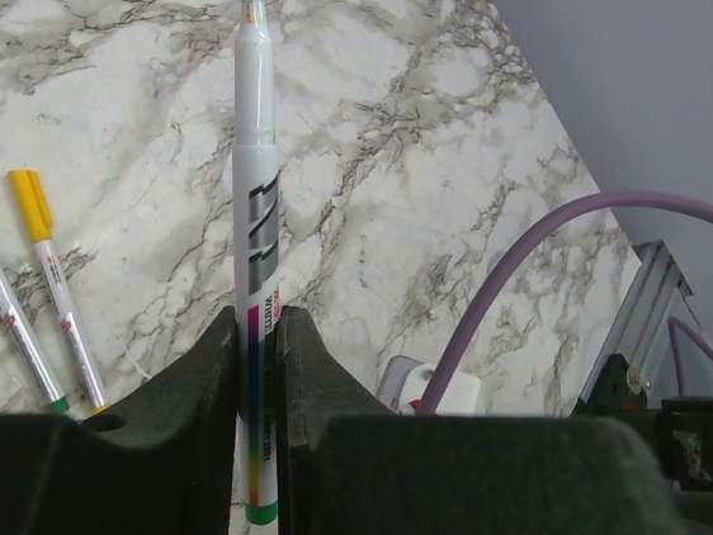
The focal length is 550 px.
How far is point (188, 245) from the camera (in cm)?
34.7
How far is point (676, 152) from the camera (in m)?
0.637
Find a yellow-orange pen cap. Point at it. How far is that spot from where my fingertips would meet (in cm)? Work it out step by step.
Where the fingertips would meet: pixel (262, 318), depth ≈ 14.9 cm
Yellow-orange pen cap: pixel (24, 180), depth ≈ 29.1 cm
Ahead = object depth - fingertip depth = 29.1 - 14.9 = 14.2 cm
Right of the fingertips ≈ -13.3 cm
Down from the fingertips ≈ -5.6 cm
Total distance = √(ahead² + right² + down²) = √(14.2² + (-13.3)² + (-5.6)²) = 20.2 cm
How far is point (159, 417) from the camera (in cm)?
7.6
